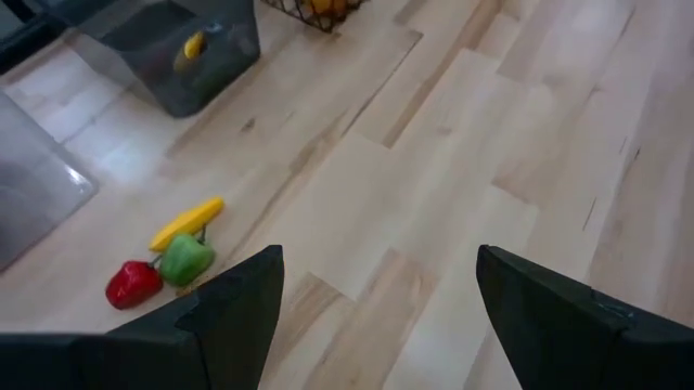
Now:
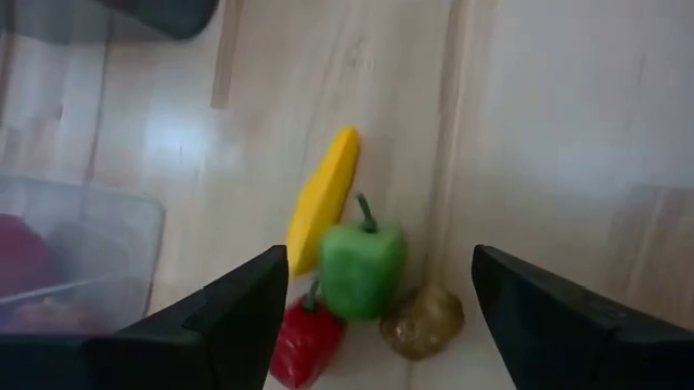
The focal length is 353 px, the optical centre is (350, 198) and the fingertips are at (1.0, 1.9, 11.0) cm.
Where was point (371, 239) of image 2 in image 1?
[199, 246]
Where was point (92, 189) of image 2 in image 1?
[53, 157]
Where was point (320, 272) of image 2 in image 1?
[164, 252]
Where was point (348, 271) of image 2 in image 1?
[179, 254]
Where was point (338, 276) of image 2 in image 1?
[172, 255]
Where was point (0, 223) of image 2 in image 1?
out of view
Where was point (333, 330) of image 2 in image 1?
[153, 282]
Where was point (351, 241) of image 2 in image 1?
[189, 242]
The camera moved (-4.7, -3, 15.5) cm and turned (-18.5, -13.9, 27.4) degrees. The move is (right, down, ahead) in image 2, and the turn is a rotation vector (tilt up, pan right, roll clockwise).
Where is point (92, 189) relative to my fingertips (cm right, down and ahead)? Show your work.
Match in image 1: (53, 157)
Lens distortion: small
Corrected for the turn = (53, 157) rotated by (18.5, 13.9, -27.4) degrees = (157, 164)
Shift in x = 157 − 92 = 65 px
Pixels from centre = 157 − 350 = -193 px
Depth = (focal length × move right − pixels from centre × move ahead) ÷ shift = (353 × (-4.7) − (-193) × 15.5) ÷ 65 = (-1659.1 − (-2991.5)) ÷ 65 = 1332.4 ÷ 65 = 20.5 cm
Right of the camera ≈ -15.2 cm
Down from the camera ≈ -0.5 cm
From the fingertips = (right, down, depth) − fingertips = (-15.2, -0.5, 20.5) − (1.0, 1.9, 11.0) = (-16.2, -2.4, 9.5) cm
If I closed now, would that point be between the fingertips? no
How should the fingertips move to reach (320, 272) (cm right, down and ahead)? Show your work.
Match in image 1: (164, 252)
Lens distortion: small
Corrected for the turn = (164, 252) rotated by (18.5, 13.9, -27.4) degrees = (278, 194)
Shift in y = 194 − 272 = -78 px
Pixels from centre = 194 − 198 = -4 px
Depth = (focal length × move down − pixels from centre × move ahead) ÷ shift = (353 × (-3) − (-4) × 15.5) ÷ (-78) = (-1059 − (-62)) ÷ (-78) = -997 ÷ (-78) = 12.8 cm
Right of the camera = (x − centre x) × depth ÷ focal length = (320 − 350) × 12.8 ÷ 353 = -1.1 cm
Down from the camera = (y − centre y) × depth ÷ focal length = (272 − 198) × 12.8 ÷ 353 = 2.7 cm
From the fingertips = (right, down, depth) − fingertips = (-1.1, 2.7, 12.8) − (1.0, 1.9, 11.0) = (-2.1, 0.8, 1.8) cm
If I closed now, would that point be between the fingertips? maybe
